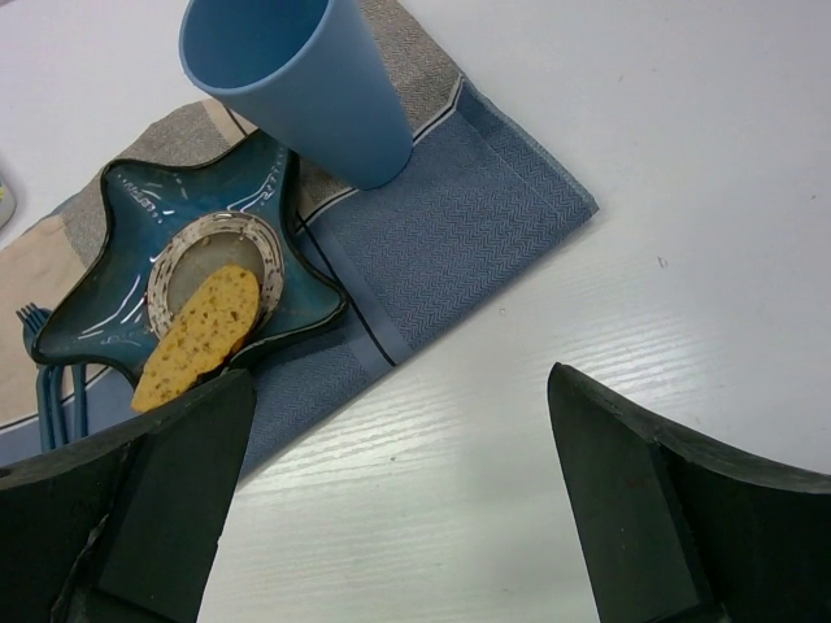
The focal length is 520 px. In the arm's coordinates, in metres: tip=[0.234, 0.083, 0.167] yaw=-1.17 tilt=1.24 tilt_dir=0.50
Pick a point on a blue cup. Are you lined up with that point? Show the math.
Blue cup: at (295, 65)
Where the gripper would land if lowered vertically: (484, 437)
Error right in the picture ≈ -0.049 m
Error up in the picture ≈ 0.141 m
Picture right, in the arm's axes = (cos(yaw), sin(yaw)) = (cos(-1.17), sin(-1.17)) = (0.390, -0.921)
Picture up, in the arm's axes = (-sin(yaw), cos(yaw)) = (0.921, 0.390)
Move = error right * picture right + error up * picture up = -0.049 * (0.390, -0.921) + 0.141 * (0.921, 0.390) = (0.111, 0.100) m
New position = tip + move = (0.234, 0.083) + (0.111, 0.100) = (0.345, 0.183) m
Length of the move = sqrt(0.111^2 + 0.100^2) = 0.149 m
Lined up (within 0.02 m)? 0.149 >= 0.02, so no
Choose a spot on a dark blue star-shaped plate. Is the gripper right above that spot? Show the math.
Dark blue star-shaped plate: at (99, 325)
Where the gripper would land if lowered vertically: (484, 437)
Error right in the picture ≈ -0.247 m
Error up in the picture ≈ 0.081 m
Picture right, in the arm's axes = (cos(yaw), sin(yaw)) = (cos(-1.17), sin(-1.17)) = (0.390, -0.921)
Picture up, in the arm's axes = (-sin(yaw), cos(yaw)) = (0.921, 0.390)
Move = error right * picture right + error up * picture up = -0.247 * (0.390, -0.921) + 0.081 * (0.921, 0.390) = (-0.022, 0.259) m
New position = tip + move = (0.234, 0.083) + (-0.022, 0.259) = (0.212, 0.342) m
Length of the move = sqrt((-0.022)^2 + 0.259^2) = 0.260 m
Lined up (within 0.02 m)? 0.260 >= 0.02, so no
